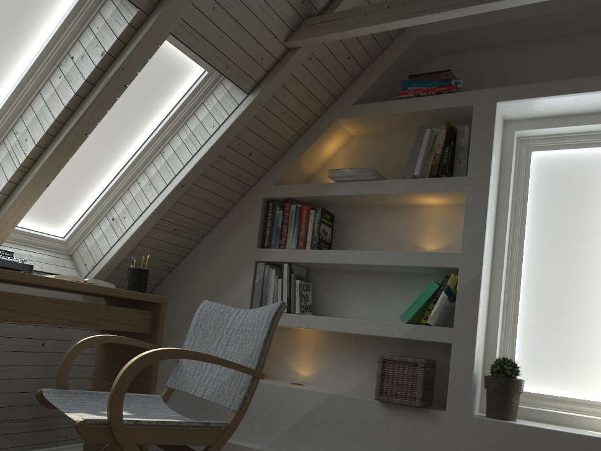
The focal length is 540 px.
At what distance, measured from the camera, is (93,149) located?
98.8 inches

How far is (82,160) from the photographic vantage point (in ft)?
8.24

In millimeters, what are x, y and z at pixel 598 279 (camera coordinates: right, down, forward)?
(1296, 236, 2369)

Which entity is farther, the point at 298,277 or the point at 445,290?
the point at 298,277

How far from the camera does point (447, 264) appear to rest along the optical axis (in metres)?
2.34

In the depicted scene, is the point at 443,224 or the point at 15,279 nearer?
the point at 15,279

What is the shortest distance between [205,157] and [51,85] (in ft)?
2.26

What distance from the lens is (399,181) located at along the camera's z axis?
253 centimetres

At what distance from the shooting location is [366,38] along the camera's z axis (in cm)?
260

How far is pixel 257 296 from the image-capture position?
277 cm

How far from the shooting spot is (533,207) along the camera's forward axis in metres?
2.57

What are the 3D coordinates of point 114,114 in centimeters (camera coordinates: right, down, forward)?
(-81, -48, 244)

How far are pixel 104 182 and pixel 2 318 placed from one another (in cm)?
101

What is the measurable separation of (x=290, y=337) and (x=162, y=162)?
1.09 meters

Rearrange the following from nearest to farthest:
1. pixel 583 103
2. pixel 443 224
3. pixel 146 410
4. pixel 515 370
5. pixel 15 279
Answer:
pixel 146 410 < pixel 15 279 < pixel 515 370 < pixel 583 103 < pixel 443 224

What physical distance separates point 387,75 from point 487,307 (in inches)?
47.4

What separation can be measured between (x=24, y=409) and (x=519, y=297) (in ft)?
7.57

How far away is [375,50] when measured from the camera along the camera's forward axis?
2.69 meters

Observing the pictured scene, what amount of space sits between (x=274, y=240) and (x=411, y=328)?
2.84 feet

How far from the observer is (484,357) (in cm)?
236

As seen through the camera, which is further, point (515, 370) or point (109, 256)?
point (109, 256)

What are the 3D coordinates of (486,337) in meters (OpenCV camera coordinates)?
(0.82, 0.49, 2.38)

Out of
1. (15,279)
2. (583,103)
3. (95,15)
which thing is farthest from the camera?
(583,103)
